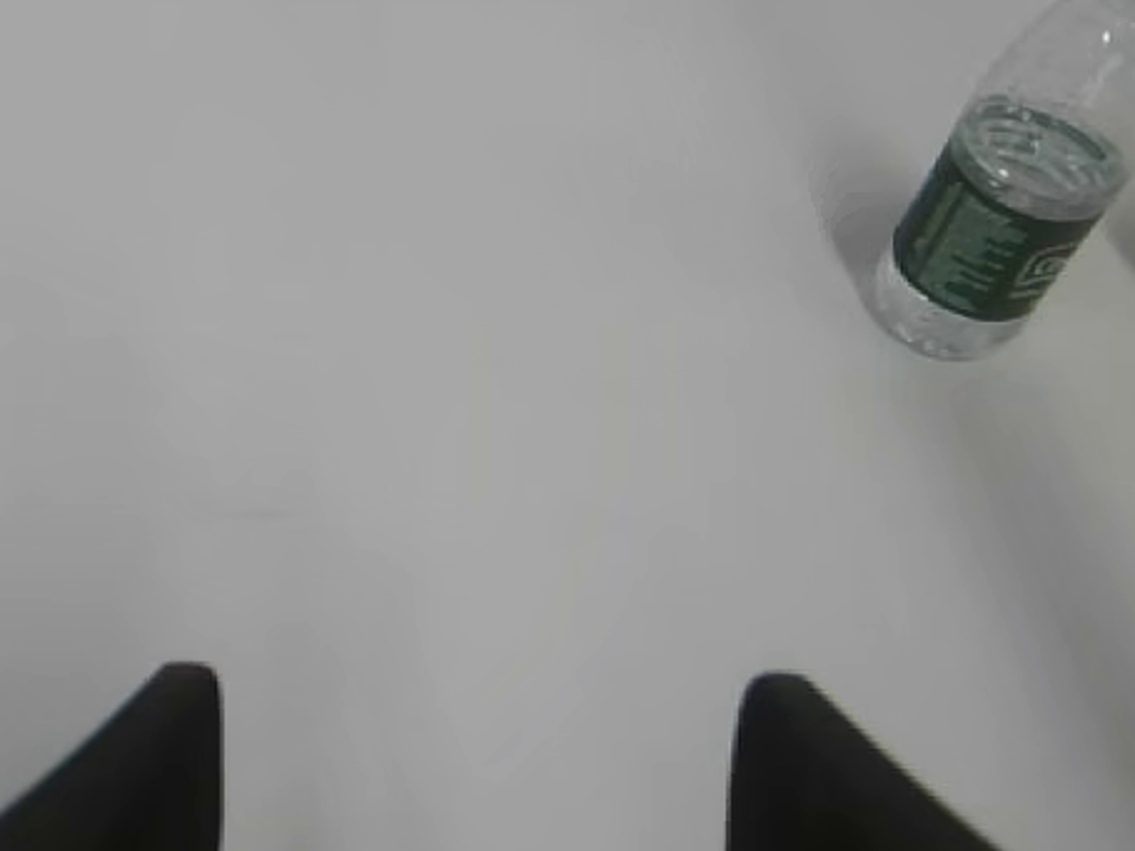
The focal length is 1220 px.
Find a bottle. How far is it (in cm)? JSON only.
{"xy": [1019, 155], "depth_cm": 41.8}
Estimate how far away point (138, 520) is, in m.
0.387
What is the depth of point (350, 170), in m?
0.505
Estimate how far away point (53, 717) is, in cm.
34.3
